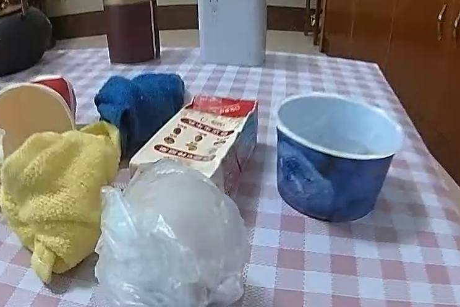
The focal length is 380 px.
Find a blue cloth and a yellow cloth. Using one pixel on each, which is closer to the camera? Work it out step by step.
Blue cloth: pixel (139, 104), depth ≈ 26.3 cm
Yellow cloth: pixel (55, 191), depth ≈ 18.1 cm
Depths: 18.1 < 26.3
Closer to the camera: yellow cloth
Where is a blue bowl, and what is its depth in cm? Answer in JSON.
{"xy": [334, 157], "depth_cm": 18.6}
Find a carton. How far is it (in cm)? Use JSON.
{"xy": [198, 145], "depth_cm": 22.7}
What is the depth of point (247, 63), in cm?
44.3
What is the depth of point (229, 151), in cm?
22.4
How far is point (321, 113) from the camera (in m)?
0.240
